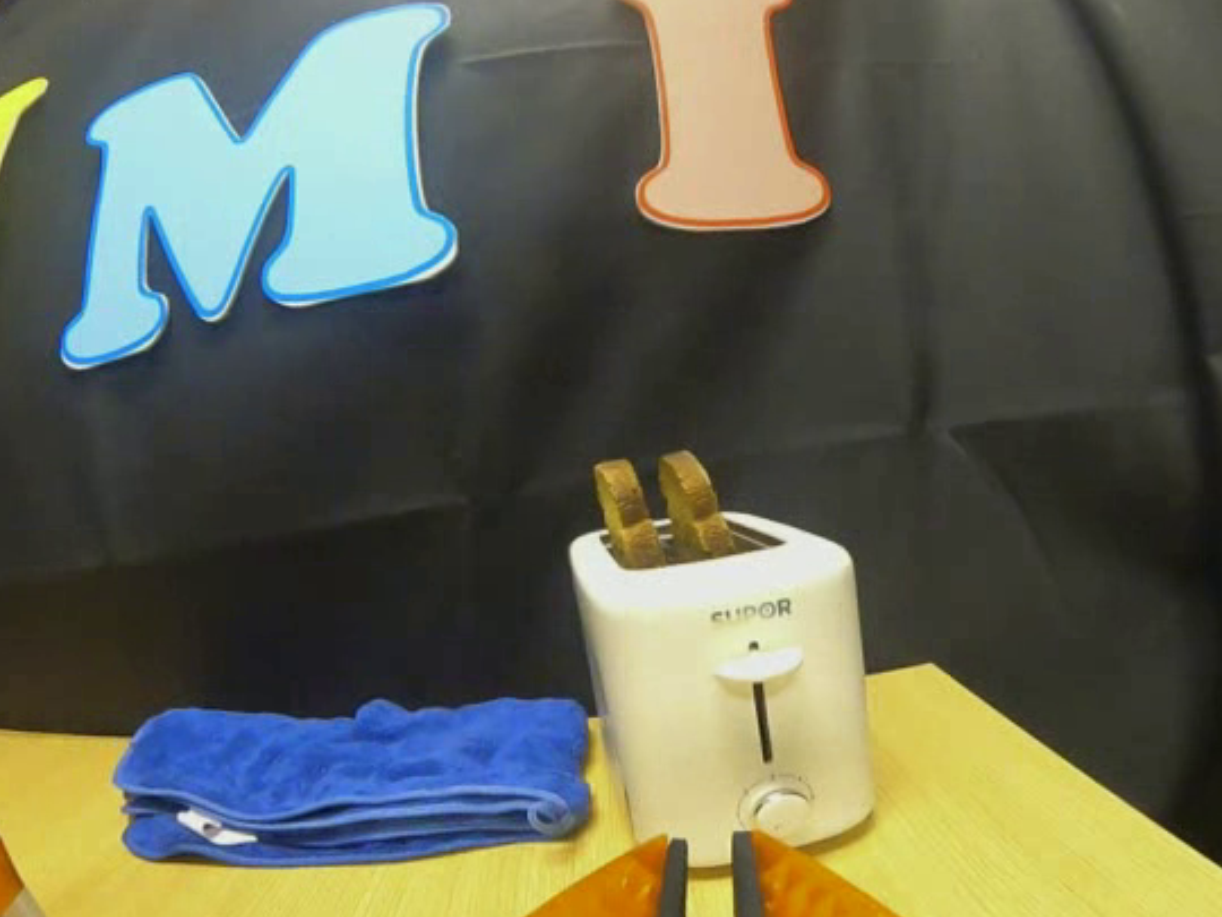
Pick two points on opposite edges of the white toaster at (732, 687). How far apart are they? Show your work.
Real size ≈ 12.4 cm
Edges: (598, 707), (862, 668)
Size in the image = √((862 − 598)² + (707 − 668)²) = 267 px
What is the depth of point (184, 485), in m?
0.45
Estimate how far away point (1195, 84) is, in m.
0.36
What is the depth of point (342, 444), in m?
0.48
